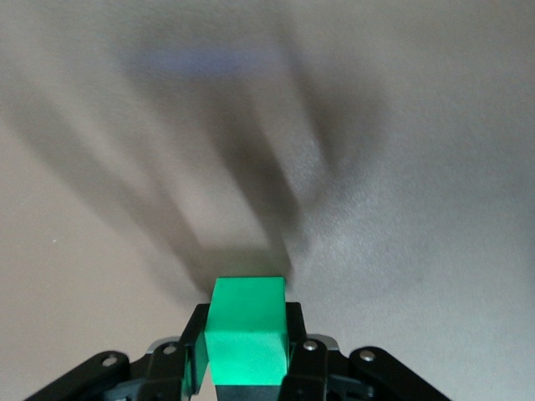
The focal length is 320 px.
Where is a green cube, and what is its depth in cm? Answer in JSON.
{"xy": [246, 333], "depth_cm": 13.5}
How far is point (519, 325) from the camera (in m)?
0.180
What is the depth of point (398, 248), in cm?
15.3
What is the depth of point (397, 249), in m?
0.153
